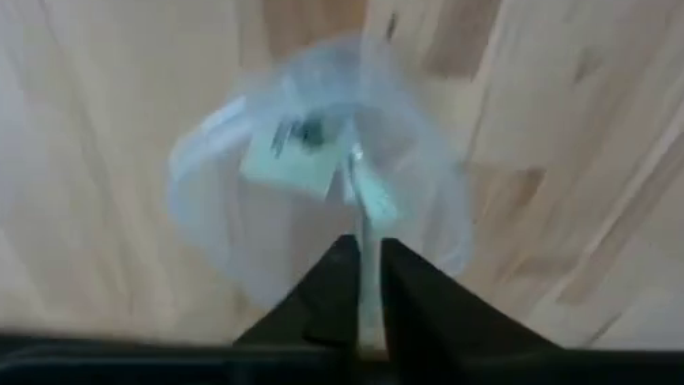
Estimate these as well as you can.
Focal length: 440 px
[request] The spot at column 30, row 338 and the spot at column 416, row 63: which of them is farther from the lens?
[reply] The spot at column 30, row 338.
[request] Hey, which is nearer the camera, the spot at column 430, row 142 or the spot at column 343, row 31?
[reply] The spot at column 343, row 31.
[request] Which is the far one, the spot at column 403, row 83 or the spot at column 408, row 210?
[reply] The spot at column 408, row 210.
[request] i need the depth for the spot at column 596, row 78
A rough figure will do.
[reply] 16cm.
